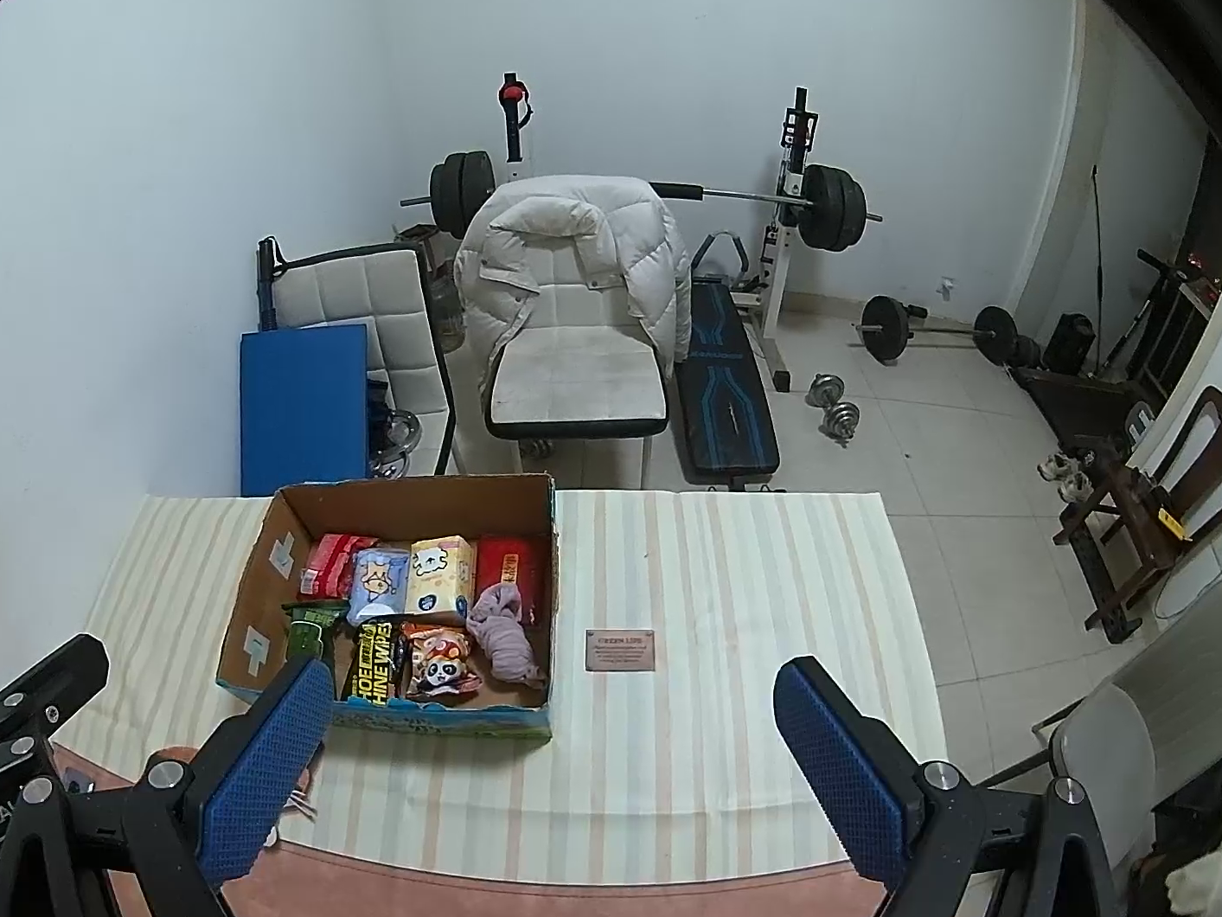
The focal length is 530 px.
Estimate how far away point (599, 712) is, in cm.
50.6
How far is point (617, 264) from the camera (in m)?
1.245
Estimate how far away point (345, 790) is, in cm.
46.1
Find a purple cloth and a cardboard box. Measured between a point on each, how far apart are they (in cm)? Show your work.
Purple cloth: pixel (495, 628), depth ~ 50.9 cm
Cardboard box: pixel (404, 510), depth ~ 59.5 cm
Offset in the image plane ~ 16.1 cm
Depth offset = 59.5 - 50.9 = 8.6 cm
Straight-line distance = sqrt(offset in the image plane**2 + depth offset**2) = sqrt(16.1**2 + 8.6**2) = 18.3 cm
